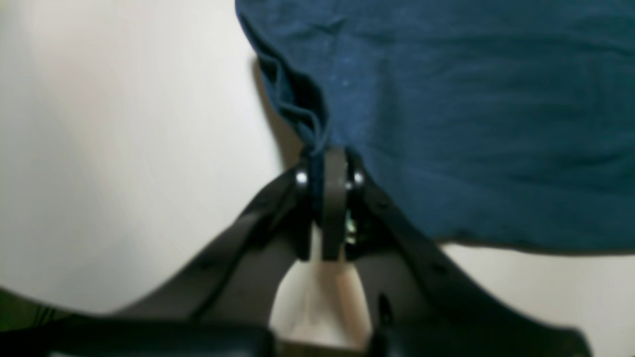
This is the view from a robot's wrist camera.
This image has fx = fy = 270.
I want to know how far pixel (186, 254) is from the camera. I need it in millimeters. 175 mm
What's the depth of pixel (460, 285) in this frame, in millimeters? 59 mm
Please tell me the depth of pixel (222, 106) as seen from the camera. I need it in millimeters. 187 mm
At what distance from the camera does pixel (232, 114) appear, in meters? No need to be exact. 0.19 m
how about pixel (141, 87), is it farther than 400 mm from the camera no
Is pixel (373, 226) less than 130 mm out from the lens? yes
